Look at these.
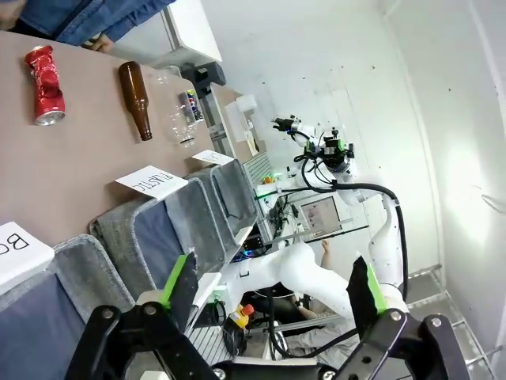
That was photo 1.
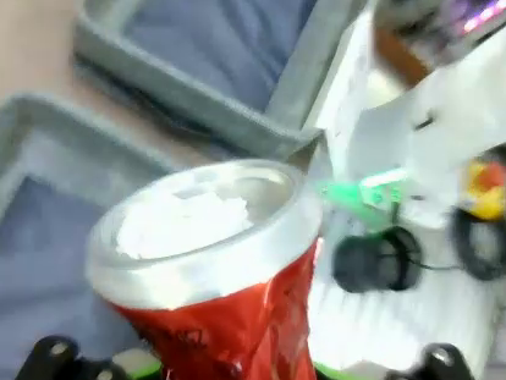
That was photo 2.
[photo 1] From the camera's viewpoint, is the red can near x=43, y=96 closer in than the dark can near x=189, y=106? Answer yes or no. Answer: Yes.
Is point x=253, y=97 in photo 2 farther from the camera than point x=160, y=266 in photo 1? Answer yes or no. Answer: No.
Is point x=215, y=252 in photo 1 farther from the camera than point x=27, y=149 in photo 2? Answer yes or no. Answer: Yes.
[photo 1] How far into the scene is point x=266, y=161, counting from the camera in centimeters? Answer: 276.3 cm.
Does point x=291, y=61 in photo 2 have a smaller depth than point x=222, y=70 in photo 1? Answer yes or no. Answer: Yes.
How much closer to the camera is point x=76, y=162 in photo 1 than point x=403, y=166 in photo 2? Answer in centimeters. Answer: 13.3 cm.
